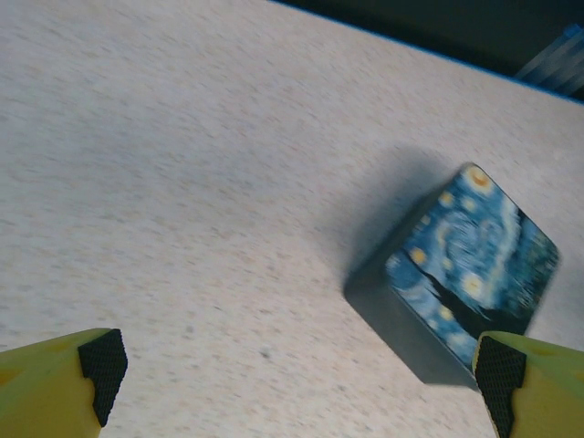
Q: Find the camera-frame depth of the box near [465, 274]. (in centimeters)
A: about 29.2 centimeters
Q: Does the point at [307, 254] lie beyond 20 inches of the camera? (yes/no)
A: no
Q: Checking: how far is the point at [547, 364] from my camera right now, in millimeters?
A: about 70 millimeters
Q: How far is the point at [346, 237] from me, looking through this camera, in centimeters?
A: about 35.7 centimeters
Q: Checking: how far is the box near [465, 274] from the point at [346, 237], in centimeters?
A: about 11.4 centimeters
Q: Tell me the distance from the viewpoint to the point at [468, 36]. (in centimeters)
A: about 52.5 centimeters
